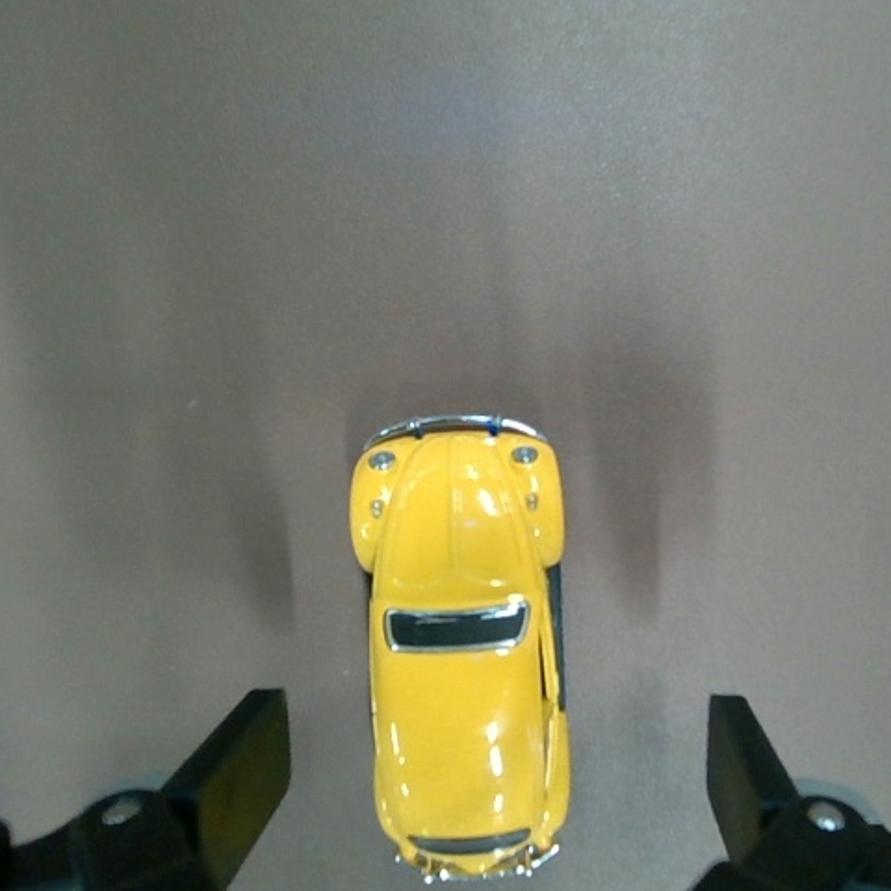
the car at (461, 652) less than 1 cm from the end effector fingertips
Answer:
no
